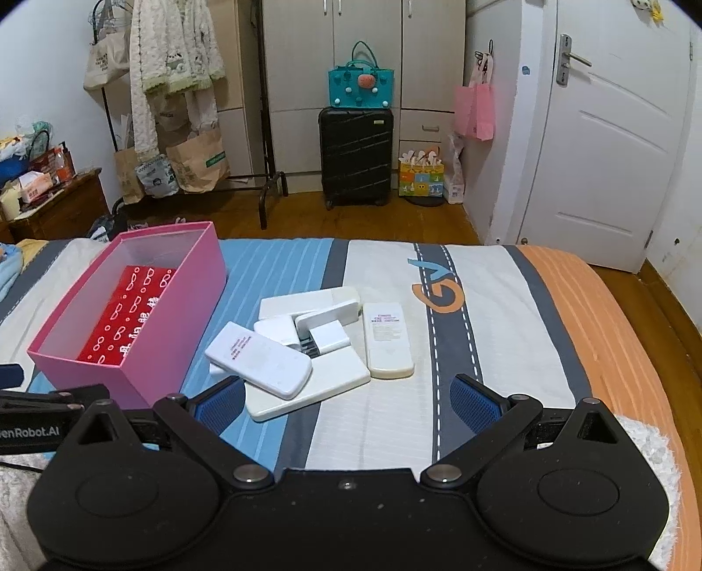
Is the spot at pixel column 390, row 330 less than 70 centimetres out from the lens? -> Yes.
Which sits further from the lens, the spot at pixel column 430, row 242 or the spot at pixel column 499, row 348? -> The spot at pixel column 430, row 242.
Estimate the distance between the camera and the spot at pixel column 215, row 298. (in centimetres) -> Approx. 47.6 centimetres.
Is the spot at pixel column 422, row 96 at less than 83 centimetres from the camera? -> No.
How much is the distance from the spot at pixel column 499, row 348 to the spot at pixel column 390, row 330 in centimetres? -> Approx. 14.6 centimetres.
